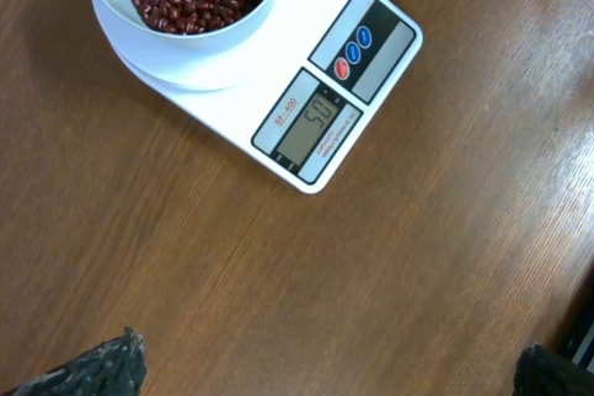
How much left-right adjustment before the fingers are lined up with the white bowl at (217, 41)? Looks like 70 mm left.
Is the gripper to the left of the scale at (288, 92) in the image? no
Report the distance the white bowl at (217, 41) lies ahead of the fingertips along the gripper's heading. It's 187 mm.
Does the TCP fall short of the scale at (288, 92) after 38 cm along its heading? no
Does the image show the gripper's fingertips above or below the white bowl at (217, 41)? In the image, the gripper's fingertips are below the white bowl at (217, 41).
